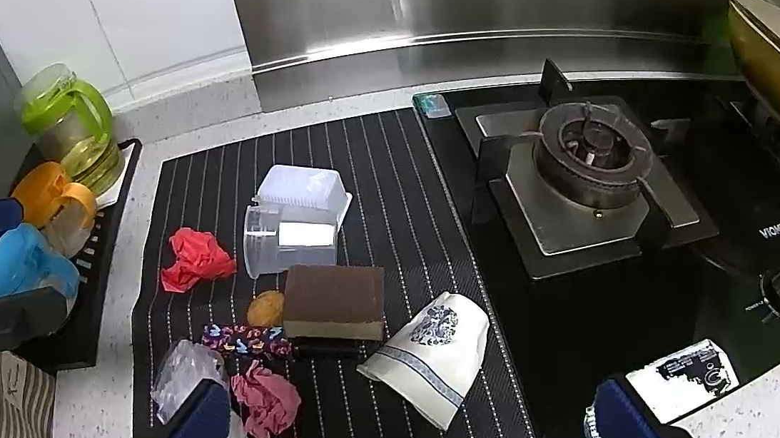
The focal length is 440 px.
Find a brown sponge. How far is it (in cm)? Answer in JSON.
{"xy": [335, 301], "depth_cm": 30.0}
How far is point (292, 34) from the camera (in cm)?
42.7
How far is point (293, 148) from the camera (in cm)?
45.2
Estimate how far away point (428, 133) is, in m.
0.451
